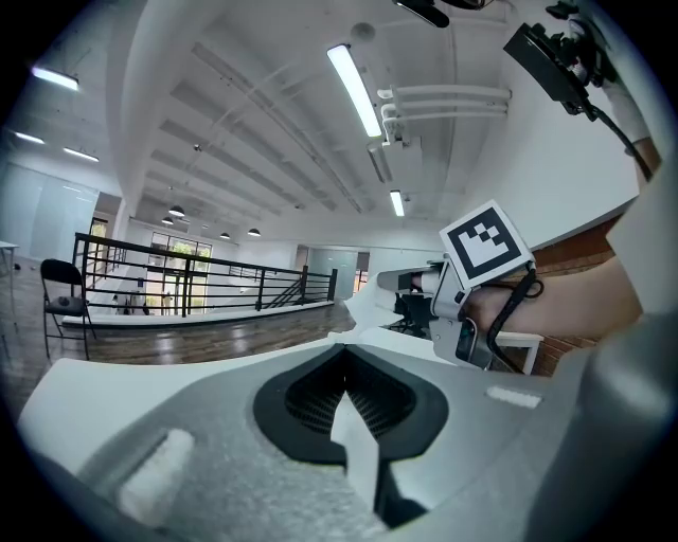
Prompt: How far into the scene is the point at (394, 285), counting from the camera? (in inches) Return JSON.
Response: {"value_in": 8.9}

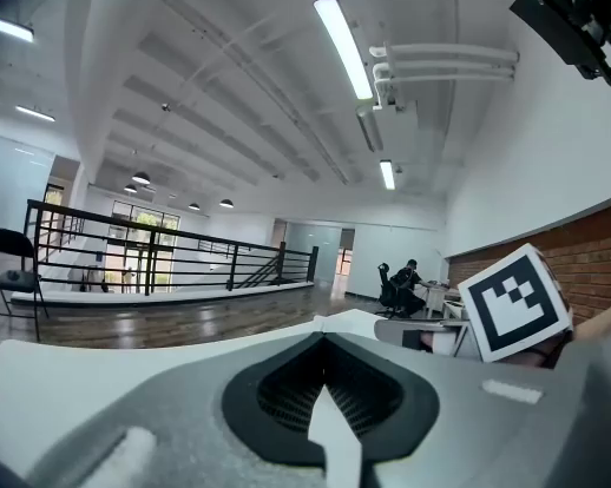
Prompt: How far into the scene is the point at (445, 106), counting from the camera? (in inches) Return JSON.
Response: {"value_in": 64.4}

